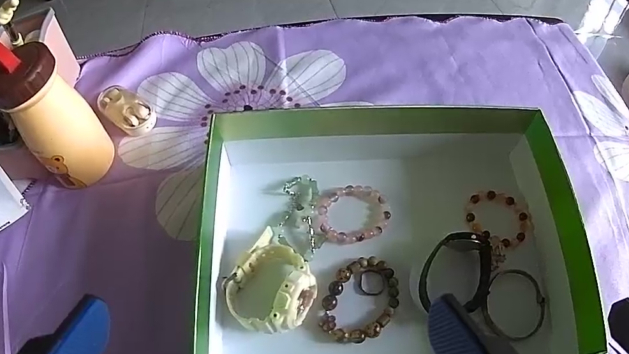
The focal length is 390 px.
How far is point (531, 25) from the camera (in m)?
0.43
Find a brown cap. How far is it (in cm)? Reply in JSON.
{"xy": [13, 89], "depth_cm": 24.3}
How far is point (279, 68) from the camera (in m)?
0.40
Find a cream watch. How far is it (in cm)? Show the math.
Location: (296, 294)
Endpoints: (240, 324), (301, 255)
Size in pixels = sqrt((301 - 240)^2 + (324 - 255)^2) = 92 px
Real size ≈ 6.4 cm
Distance = focal length * real size / size in pixels = 390 * 6.4 / 92 = 27.1 cm
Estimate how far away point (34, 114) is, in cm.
26.7
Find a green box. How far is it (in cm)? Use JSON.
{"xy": [427, 158], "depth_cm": 33.0}
